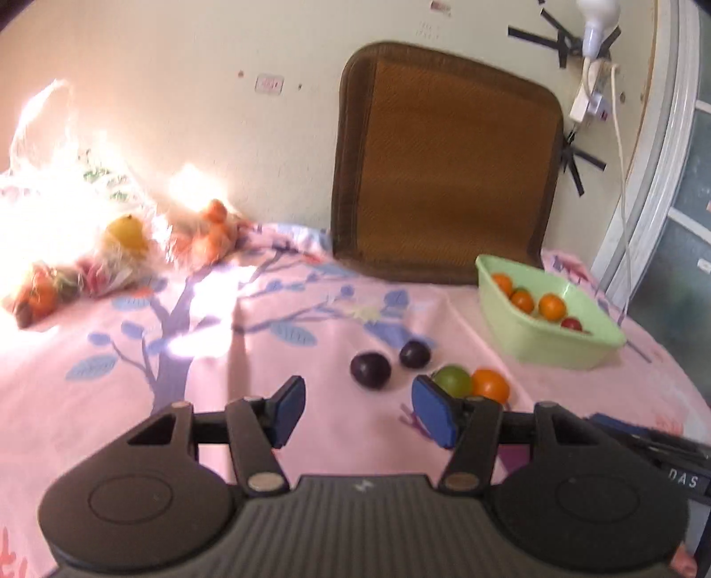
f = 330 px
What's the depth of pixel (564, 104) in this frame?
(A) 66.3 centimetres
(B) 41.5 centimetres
(B)
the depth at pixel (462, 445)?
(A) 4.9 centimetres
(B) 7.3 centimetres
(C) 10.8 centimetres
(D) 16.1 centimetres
(B)
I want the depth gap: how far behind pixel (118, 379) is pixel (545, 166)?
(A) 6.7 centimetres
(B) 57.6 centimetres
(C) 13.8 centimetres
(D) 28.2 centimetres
(D)
